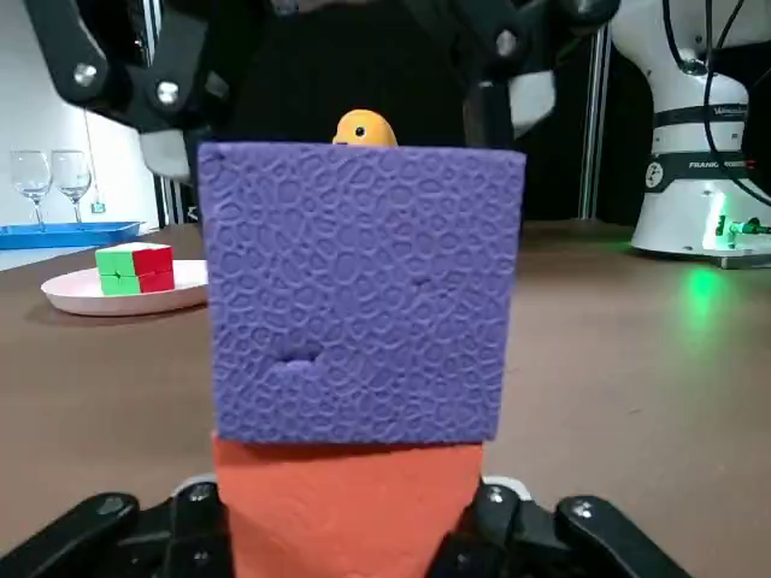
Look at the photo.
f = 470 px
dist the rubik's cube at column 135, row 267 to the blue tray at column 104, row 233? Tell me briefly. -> Somewhere around 67.8 cm.
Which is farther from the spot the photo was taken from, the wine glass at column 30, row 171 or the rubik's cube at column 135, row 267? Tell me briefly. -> The wine glass is deeper.
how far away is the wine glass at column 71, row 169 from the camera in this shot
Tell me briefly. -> Its depth is about 109.3 cm.
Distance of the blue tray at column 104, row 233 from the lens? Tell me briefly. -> Approximately 100.1 cm.
